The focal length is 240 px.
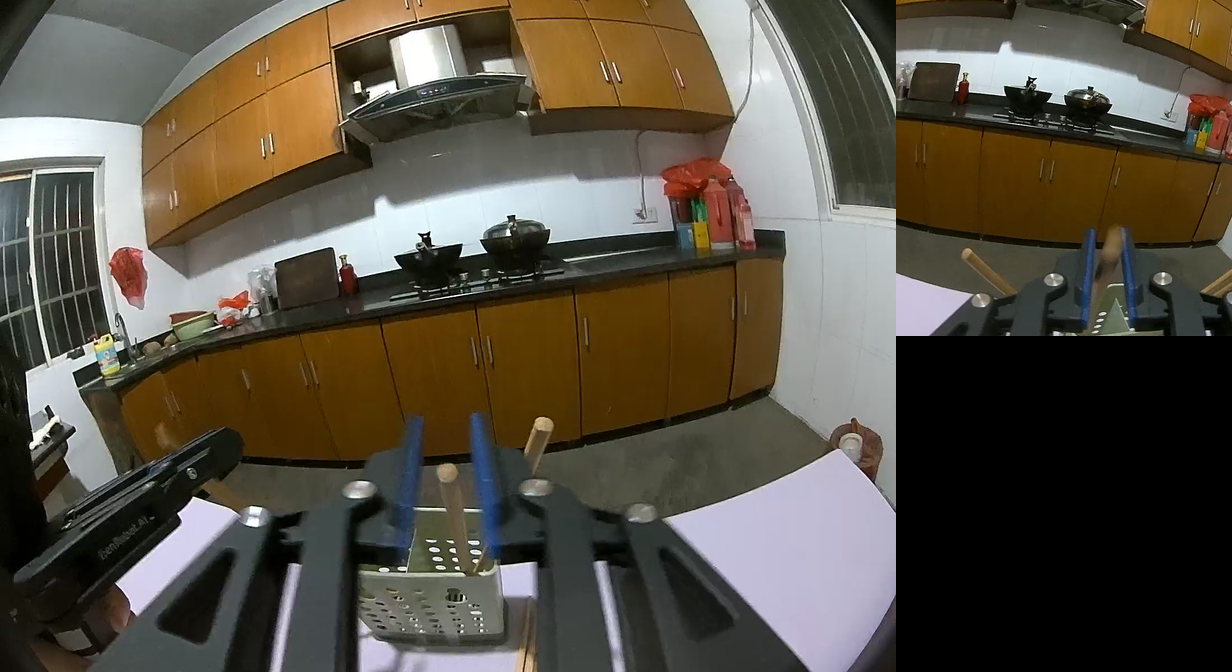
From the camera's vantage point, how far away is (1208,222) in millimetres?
1609

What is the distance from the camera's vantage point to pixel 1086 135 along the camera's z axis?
1312mm

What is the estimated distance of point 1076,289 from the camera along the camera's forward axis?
74 millimetres

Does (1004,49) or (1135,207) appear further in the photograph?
(1004,49)

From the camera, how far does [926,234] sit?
4.492 feet

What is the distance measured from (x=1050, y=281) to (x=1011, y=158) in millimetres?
1264

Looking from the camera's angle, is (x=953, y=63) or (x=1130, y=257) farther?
(x=953, y=63)

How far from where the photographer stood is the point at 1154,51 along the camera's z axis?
1.707 metres

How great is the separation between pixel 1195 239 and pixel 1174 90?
1.300m

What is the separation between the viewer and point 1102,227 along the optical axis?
1503 mm

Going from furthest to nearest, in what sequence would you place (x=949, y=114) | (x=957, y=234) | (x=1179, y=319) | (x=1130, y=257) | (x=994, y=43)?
(x=994, y=43) > (x=957, y=234) > (x=949, y=114) > (x=1130, y=257) > (x=1179, y=319)

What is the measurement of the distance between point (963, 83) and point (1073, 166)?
1.070 meters

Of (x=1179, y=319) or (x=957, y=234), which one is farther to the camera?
(x=957, y=234)

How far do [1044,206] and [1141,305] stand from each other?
54.01 inches

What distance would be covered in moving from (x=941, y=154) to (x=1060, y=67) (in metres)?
1.065

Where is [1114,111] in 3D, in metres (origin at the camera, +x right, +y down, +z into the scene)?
(0.396, -0.462, 1.858)

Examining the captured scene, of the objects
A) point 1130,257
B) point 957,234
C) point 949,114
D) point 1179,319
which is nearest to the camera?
point 1179,319

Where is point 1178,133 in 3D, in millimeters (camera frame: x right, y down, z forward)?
(1015, -320, 1951)

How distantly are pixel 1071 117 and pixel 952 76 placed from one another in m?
0.998

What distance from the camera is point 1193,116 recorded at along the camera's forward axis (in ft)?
5.969

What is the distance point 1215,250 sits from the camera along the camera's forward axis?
5.466 ft

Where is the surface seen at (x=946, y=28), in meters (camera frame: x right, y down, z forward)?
(-1.002, -1.106, 1.515)

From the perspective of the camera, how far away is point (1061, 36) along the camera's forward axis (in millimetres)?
1641
